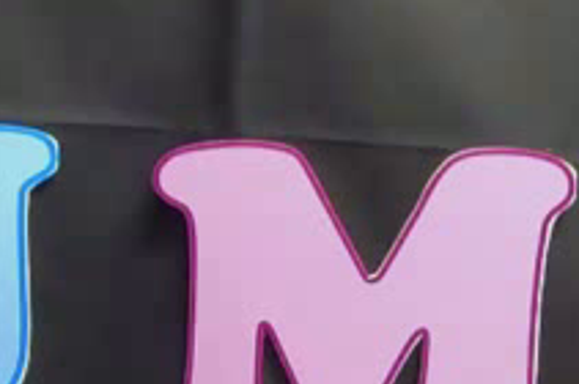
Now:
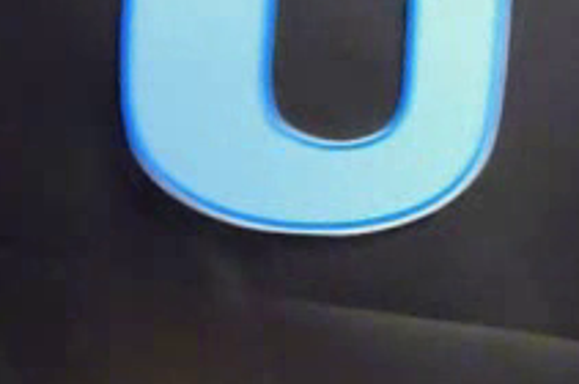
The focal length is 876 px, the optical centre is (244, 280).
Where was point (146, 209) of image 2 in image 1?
out of view
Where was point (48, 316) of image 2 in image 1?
out of view
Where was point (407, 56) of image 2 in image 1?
out of view
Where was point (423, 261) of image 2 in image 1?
out of view
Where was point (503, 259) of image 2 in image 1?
out of view
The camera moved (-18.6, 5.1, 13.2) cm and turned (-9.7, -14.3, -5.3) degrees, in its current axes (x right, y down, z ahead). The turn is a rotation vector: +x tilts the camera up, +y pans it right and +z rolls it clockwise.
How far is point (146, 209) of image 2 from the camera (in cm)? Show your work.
Same point in image 1: out of view, so can't triangulate
Estimated depth ~ 69.2 cm
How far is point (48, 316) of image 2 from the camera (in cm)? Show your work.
Same point in image 1: out of view, so can't triangulate
Estimated depth ~ 74.2 cm
